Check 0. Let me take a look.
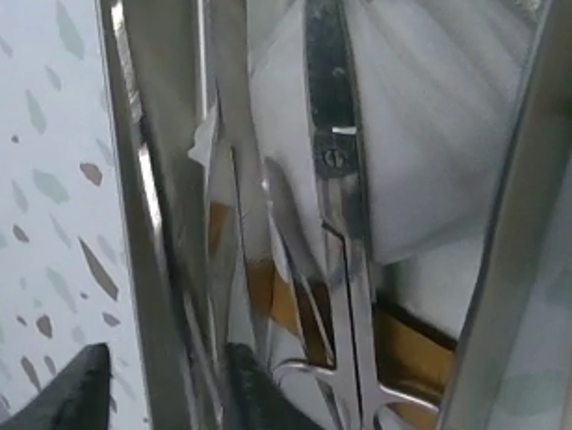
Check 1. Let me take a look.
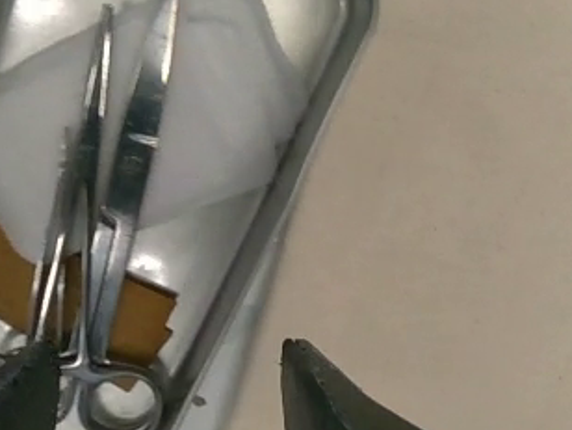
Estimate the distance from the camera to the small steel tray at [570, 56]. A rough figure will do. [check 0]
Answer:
Estimated at 11 centimetres.
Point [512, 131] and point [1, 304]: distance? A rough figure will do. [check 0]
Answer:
30 centimetres or so.
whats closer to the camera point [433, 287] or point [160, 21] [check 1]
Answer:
It's point [160, 21].
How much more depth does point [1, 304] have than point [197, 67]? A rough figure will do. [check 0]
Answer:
Around 17 centimetres, I think.
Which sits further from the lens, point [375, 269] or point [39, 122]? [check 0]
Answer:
That would be point [39, 122].
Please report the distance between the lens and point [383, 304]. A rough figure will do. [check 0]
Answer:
Close to 17 centimetres.
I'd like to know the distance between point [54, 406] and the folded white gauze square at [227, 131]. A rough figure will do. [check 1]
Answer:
9 centimetres or so.
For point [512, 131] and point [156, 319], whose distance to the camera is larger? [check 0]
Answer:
The more distant is point [156, 319].
